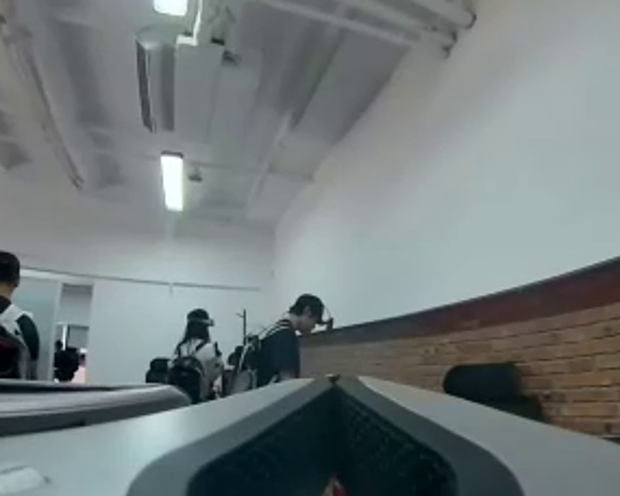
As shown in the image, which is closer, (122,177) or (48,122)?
(48,122)

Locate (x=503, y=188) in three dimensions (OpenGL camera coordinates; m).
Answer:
(0.845, 0.254, -1.275)

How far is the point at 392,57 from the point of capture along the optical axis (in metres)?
2.039

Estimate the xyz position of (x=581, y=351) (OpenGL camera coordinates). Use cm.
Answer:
(101.8, -41.8, -99.3)

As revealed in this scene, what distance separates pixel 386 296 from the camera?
213.5cm

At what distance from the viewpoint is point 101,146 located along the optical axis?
3413 millimetres

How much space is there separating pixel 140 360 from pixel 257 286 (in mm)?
1800

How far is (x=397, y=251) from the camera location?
6.684 feet

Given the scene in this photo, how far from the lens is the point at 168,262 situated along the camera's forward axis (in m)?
4.340

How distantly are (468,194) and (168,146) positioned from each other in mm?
3179

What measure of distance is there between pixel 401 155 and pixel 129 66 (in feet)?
7.730

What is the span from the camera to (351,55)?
204.0 cm

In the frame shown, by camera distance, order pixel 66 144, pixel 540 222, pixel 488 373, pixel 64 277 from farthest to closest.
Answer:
pixel 64 277
pixel 66 144
pixel 488 373
pixel 540 222

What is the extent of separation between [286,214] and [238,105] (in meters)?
2.498

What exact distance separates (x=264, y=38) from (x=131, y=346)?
3815 millimetres

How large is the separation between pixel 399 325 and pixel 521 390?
38.96 inches

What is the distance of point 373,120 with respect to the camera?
2.397 meters

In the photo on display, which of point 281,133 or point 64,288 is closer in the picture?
point 281,133

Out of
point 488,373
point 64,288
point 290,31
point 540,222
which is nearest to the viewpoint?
point 540,222

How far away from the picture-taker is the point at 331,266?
116.52 inches

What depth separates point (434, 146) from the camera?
172.4 cm

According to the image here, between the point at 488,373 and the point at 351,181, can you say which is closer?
the point at 488,373

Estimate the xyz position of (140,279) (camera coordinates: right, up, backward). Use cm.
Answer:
(-224.6, -43.8, -416.5)
